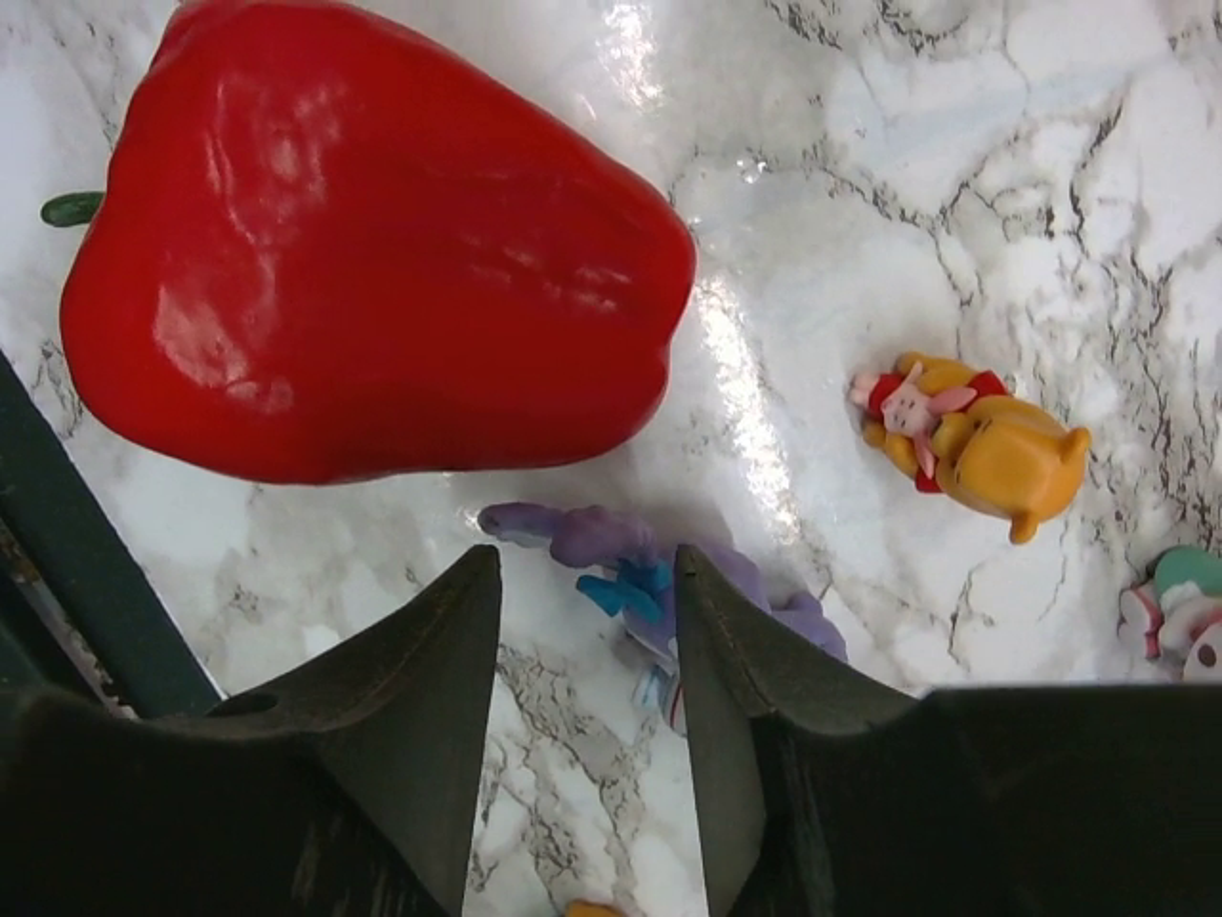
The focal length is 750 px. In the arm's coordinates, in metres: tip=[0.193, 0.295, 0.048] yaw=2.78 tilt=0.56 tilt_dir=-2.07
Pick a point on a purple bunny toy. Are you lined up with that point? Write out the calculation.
Purple bunny toy: at (592, 535)
Where the gripper would land: (583, 541)
Gap right in the image ≈ 0.002 m
Gap up in the image ≈ 0.001 m
Image right, in the arm's axes = (cos(yaw), sin(yaw)) = (cos(2.78), sin(2.78)) = (-0.935, 0.354)
Image up, in the arm's axes = (-sin(yaw), cos(yaw)) = (-0.354, -0.935)
Move = gap right × image right + gap up × image up = 0.002 × (-0.935, 0.354) + 0.001 × (-0.354, -0.935) = (-0.002, 0.000) m
Target = tip + move = (0.193, 0.295) + (-0.002, 0.000) = (0.191, 0.295) m
Length of the move = √((-0.002)² + 0.000²) = 0.002 m
Lined up (within 0.02 m)? 0.002 < 0.02, so yes
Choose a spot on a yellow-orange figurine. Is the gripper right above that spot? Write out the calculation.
Yellow-orange figurine: at (944, 419)
Where the gripper would land: (583, 541)
Gap right in the image ≈ 0.073 m
Gap up in the image ≈ 0.025 m
Image right, in the arm's axes = (cos(yaw), sin(yaw)) = (cos(2.78), sin(2.78)) = (-0.935, 0.354)
Image up, in the arm's axes = (-sin(yaw), cos(yaw)) = (-0.354, -0.935)
Move = gap right × image right + gap up × image up = 0.073 × (-0.935, 0.354) + 0.025 × (-0.354, -0.935) = (-0.077, 0.002) m
Target = tip + move = (0.193, 0.295) + (-0.077, 0.002) = (0.116, 0.297) m
Length of the move = √((-0.077)² + 0.002²) = 0.077 m
Lined up (within 0.02 m)? 0.077 ≥ 0.02, so no
